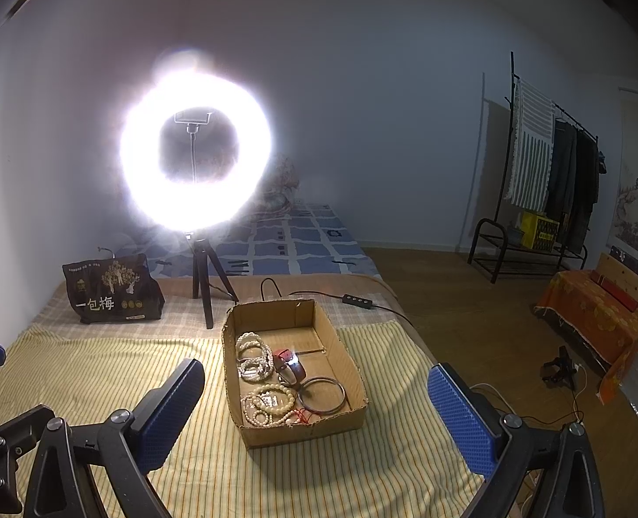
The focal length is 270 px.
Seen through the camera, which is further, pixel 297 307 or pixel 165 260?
pixel 165 260

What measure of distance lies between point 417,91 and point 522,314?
1608 millimetres

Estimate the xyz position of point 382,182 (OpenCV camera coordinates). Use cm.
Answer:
(44.3, -54.2, 180.3)

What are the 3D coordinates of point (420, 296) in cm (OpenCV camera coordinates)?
(55.0, 19.5, 137.6)

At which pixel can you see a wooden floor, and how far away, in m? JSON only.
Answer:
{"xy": [487, 328], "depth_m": 1.119}

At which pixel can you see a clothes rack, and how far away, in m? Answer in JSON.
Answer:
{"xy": [511, 123], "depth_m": 1.305}

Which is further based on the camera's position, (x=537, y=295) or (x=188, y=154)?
(x=537, y=295)

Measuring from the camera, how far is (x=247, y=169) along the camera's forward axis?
17.84 inches

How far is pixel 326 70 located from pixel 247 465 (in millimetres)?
1902

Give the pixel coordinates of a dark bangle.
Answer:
(323, 394)

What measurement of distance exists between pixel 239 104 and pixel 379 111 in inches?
58.96

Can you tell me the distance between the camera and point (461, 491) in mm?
214

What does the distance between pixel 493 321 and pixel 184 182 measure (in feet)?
4.767

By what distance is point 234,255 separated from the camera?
88.9 centimetres

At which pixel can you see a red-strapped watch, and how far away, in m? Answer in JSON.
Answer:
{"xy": [290, 365], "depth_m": 0.359}

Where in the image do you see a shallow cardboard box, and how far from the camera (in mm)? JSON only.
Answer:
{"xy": [347, 363], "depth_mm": 376}

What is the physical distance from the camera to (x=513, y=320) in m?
1.184

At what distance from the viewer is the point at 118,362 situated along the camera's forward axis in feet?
1.206

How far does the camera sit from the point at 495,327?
112.4 centimetres

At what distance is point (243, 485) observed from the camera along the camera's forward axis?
8.86 inches

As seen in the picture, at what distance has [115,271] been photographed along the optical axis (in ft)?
1.466

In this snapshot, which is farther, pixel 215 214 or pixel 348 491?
pixel 215 214
